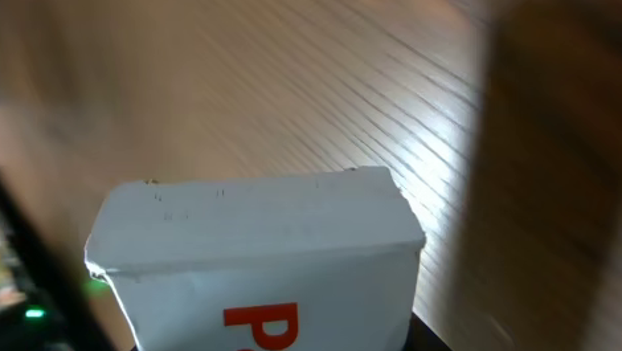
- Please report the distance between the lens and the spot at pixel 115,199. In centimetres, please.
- 7.0 centimetres
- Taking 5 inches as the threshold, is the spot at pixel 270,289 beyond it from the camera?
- no
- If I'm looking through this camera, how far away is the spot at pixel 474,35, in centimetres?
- 10.9 centimetres
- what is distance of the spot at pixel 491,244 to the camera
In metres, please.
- 0.123 metres
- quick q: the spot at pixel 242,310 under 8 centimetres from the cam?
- yes
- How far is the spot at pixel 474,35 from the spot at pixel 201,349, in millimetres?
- 95 millimetres
